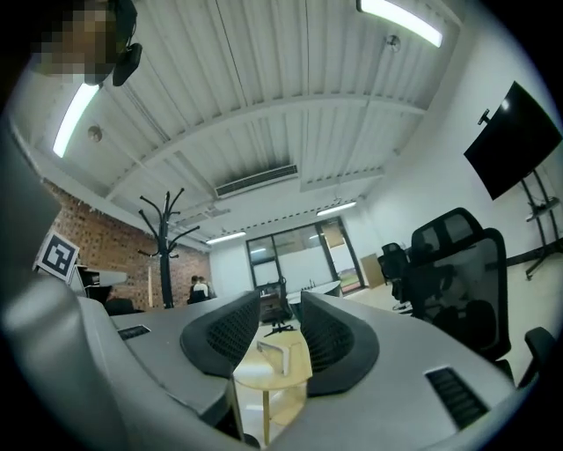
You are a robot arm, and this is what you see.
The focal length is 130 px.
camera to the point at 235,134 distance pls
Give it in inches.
74.1 in or so.
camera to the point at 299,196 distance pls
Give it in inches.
167.8 in or so.
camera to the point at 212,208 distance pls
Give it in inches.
124.0 in or so.
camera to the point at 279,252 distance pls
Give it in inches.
234.4 in or so.
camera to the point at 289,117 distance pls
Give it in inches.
71.3 in or so.
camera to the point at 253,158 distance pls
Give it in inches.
97.1 in or so.
